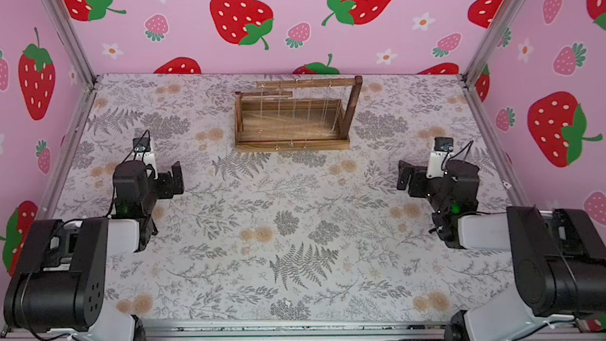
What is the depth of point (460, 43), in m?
1.19
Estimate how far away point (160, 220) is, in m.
0.94
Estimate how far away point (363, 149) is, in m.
1.07
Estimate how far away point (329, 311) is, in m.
0.82
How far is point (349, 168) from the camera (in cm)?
103.5
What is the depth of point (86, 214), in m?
0.96
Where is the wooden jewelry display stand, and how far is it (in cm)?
(282, 115), 115.4 cm
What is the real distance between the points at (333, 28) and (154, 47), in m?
0.53
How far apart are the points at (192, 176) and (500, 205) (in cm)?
75.9
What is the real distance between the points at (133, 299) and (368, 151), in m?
0.67
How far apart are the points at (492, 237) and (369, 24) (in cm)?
69.0
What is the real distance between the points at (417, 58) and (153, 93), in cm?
81.1
